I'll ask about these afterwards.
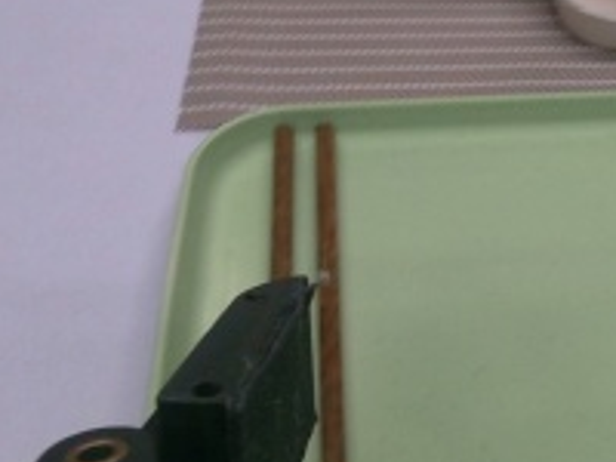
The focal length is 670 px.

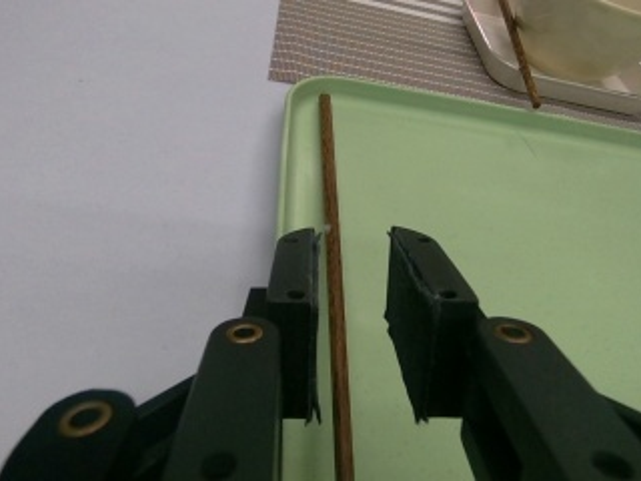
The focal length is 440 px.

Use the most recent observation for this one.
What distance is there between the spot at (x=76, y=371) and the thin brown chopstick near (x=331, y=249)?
0.103 metres
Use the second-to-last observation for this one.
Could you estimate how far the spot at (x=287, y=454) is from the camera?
The depth is 0.085 metres.
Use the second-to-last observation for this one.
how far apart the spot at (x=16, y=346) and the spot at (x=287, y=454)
0.139 metres or so.
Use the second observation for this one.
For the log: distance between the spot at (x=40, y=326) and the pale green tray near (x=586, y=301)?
0.224 metres
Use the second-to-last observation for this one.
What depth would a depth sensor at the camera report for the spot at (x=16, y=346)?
Looks like 0.200 metres.
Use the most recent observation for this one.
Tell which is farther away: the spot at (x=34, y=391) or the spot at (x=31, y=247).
The spot at (x=31, y=247).
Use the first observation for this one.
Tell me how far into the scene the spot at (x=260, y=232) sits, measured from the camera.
0.221 metres.
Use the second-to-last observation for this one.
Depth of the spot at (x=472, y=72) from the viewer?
Around 0.279 metres.
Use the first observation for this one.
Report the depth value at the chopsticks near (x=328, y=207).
0.222 metres.
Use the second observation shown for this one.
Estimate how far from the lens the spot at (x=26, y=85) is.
It's roughly 0.217 metres from the lens.
